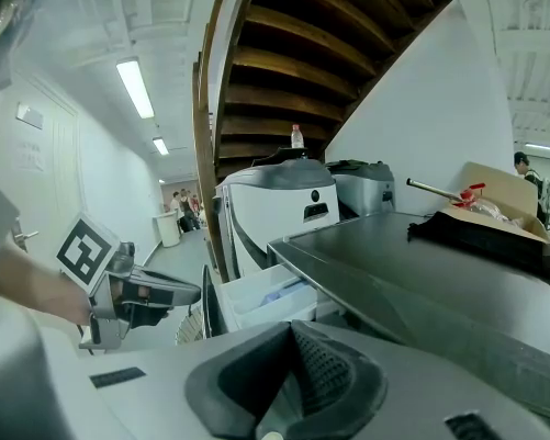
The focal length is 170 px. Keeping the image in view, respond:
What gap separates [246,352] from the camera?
0.063 meters

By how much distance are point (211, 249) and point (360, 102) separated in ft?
7.336

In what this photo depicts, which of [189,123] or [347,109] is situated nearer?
[347,109]

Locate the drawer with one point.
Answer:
[262,290]

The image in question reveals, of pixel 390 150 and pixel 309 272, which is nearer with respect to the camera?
pixel 309 272

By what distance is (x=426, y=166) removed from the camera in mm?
987

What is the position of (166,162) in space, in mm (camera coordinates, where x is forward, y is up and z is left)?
(4225, 1625, 3028)

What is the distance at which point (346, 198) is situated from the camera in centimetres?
112.3

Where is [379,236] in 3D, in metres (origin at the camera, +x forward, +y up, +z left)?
(0.330, -0.033, -0.235)

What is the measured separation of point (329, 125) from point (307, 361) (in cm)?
199.1

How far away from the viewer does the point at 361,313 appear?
0.430 ft

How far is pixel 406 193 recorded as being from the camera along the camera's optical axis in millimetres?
1179

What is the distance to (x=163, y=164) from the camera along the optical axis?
13.755ft

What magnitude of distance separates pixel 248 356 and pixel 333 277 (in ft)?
0.551

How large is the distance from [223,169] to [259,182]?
3.921 feet

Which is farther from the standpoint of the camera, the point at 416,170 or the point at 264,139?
the point at 264,139

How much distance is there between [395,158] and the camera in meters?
1.194

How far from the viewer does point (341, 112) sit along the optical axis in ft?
4.852
